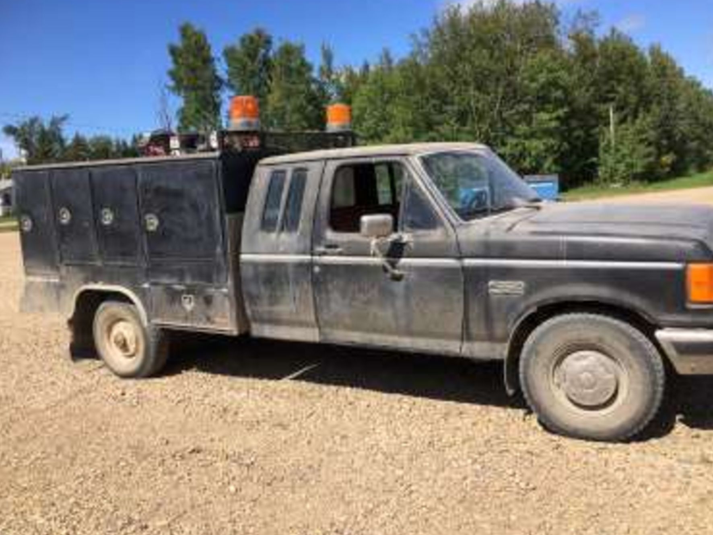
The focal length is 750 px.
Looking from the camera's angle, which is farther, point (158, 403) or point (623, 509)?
point (158, 403)

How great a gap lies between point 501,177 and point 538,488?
2.56 m

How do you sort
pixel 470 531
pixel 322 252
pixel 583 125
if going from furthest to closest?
1. pixel 583 125
2. pixel 322 252
3. pixel 470 531

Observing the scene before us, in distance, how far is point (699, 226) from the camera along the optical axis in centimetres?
468

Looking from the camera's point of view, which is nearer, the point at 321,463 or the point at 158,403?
the point at 321,463

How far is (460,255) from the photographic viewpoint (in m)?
5.08

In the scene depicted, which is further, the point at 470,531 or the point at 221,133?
the point at 221,133

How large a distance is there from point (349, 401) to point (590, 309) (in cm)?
212

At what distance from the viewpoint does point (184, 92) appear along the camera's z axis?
6755 centimetres

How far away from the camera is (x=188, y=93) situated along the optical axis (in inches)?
2649

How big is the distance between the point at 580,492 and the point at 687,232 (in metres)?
1.66

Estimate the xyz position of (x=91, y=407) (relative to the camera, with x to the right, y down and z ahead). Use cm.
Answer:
(-223, 118, 639)

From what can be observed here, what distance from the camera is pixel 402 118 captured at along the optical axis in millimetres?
46244

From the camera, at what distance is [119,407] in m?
6.36

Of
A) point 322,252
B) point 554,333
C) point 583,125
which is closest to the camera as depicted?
point 554,333

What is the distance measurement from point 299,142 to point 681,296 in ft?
12.6

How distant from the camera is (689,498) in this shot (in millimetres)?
3983

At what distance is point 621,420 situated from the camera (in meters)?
4.70

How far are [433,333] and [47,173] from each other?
4.22 metres

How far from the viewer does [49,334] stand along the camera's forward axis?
9435 millimetres

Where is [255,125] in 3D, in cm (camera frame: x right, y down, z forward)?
(-90, -127, 672)

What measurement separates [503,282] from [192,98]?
65.9 m

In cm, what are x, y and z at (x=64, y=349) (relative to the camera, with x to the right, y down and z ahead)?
(-329, 92, 855)
